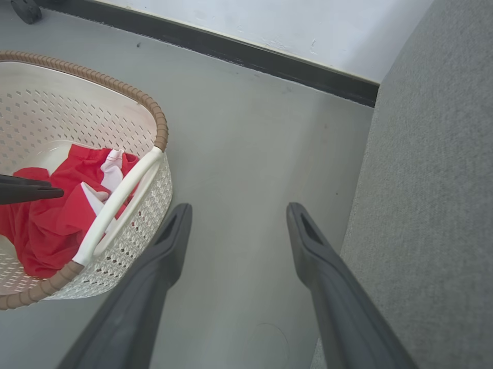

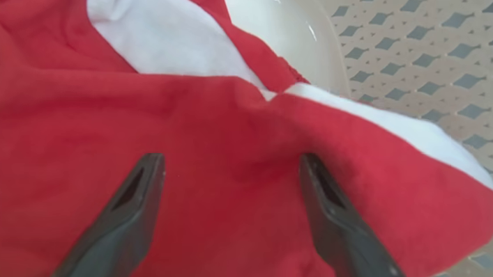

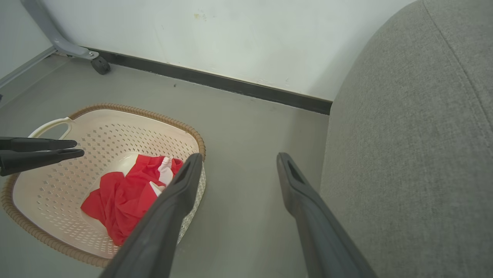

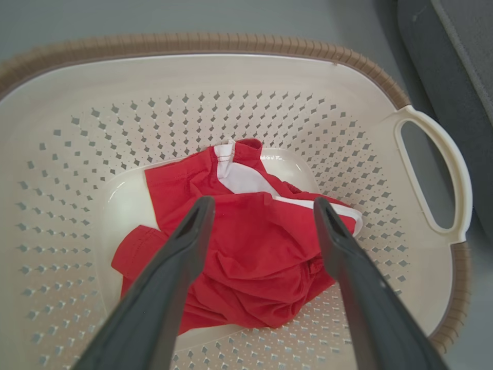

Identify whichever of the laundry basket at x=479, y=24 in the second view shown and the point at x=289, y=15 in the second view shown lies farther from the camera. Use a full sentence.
Comparing how far the laundry basket at x=479, y=24 in the second view shown and the point at x=289, y=15 in the second view shown are from the camera, the farther is the point at x=289, y=15 in the second view shown.

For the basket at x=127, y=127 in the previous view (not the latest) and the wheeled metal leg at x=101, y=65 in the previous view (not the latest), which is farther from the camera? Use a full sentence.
From the camera's viewpoint, the farther of the basket at x=127, y=127 in the previous view (not the latest) and the wheeled metal leg at x=101, y=65 in the previous view (not the latest) is the wheeled metal leg.

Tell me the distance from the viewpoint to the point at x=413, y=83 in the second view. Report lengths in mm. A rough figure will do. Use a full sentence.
The point at x=413, y=83 in the second view is at a depth of 148 millimetres.

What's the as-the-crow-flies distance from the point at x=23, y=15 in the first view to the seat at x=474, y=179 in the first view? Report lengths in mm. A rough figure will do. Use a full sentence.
The estimated distance from the seat at x=474, y=179 in the first view to the point at x=23, y=15 in the first view is 862 millimetres.

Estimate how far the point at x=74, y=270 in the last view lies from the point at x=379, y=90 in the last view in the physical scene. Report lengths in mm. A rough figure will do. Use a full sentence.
The 3D distance between the point at x=379, y=90 in the last view and the point at x=74, y=270 in the last view comes to 298 millimetres.

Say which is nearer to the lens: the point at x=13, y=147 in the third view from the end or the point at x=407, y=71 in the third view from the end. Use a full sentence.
Out of the point at x=13, y=147 in the third view from the end and the point at x=407, y=71 in the third view from the end, closest to the camera is the point at x=13, y=147 in the third view from the end.

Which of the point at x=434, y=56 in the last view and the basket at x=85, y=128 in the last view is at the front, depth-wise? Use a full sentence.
Comparing the point at x=434, y=56 in the last view and the basket at x=85, y=128 in the last view, the smaller distance from the camera belongs to the basket at x=85, y=128 in the last view.

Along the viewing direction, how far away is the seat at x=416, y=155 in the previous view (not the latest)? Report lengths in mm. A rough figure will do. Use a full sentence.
The photo places the seat at x=416, y=155 in the previous view (not the latest) at a depth of 125 millimetres.

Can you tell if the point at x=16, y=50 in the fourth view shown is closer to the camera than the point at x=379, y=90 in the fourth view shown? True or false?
False

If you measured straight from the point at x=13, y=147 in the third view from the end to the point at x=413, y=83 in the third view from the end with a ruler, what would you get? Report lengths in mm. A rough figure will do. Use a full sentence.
A straight line from the point at x=13, y=147 in the third view from the end to the point at x=413, y=83 in the third view from the end would be 159 millimetres long.

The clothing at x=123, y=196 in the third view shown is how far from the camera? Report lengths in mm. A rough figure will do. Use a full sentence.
The camera sees the clothing at x=123, y=196 in the third view shown at a depth of 374 millimetres.

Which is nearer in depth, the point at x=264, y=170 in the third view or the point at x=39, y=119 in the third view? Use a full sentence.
The point at x=264, y=170 in the third view and the point at x=39, y=119 in the third view differ in depth, and the closer of them is the point at x=264, y=170 in the third view.

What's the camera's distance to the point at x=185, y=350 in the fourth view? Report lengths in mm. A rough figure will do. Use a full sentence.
The distance between the lens and the point at x=185, y=350 in the fourth view is 216 millimetres.

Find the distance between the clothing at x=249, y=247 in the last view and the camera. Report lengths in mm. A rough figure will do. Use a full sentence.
The clothing at x=249, y=247 in the last view sits 232 millimetres from the camera.

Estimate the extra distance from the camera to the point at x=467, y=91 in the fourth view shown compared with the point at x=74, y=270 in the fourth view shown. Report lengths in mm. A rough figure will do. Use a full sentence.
Behind the point at x=74, y=270 in the fourth view shown, at a greater camera distance, sits the point at x=467, y=91 in the fourth view shown, by 93 millimetres.

